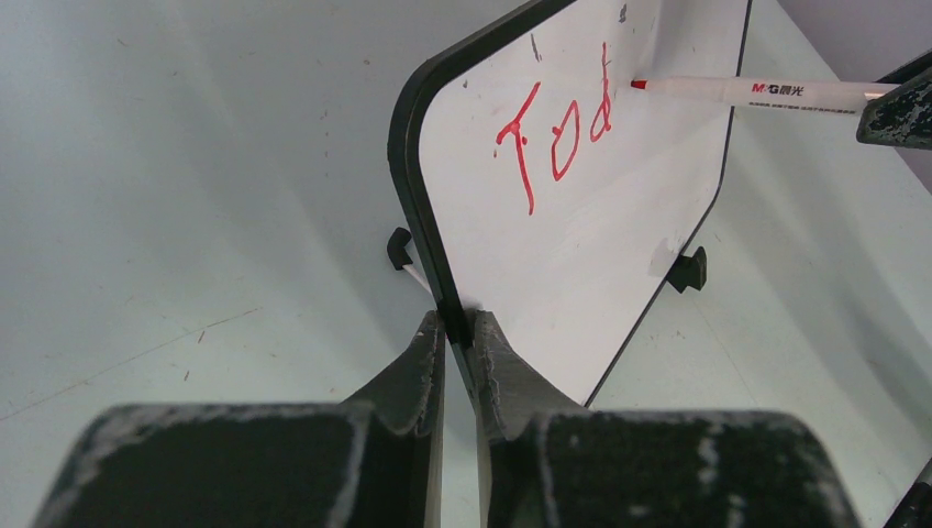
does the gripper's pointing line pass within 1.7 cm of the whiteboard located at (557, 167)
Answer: no
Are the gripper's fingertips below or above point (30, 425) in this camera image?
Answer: above
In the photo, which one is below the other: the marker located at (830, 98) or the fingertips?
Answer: the fingertips
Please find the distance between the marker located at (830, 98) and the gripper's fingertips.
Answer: 14.4 cm
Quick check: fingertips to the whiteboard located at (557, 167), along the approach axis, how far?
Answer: 5.3 cm
